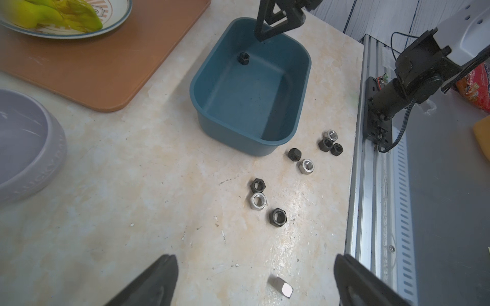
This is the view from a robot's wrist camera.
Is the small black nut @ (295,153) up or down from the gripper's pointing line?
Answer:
down
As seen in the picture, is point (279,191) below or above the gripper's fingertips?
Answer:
above
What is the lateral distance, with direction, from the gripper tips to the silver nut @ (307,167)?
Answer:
right 10.2 centimetres
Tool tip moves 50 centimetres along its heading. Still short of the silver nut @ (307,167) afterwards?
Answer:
no
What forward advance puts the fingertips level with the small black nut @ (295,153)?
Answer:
20.6 centimetres
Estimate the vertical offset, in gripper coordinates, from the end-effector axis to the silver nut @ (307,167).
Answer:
down 6.1 centimetres
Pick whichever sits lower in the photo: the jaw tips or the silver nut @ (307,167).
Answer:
the jaw tips
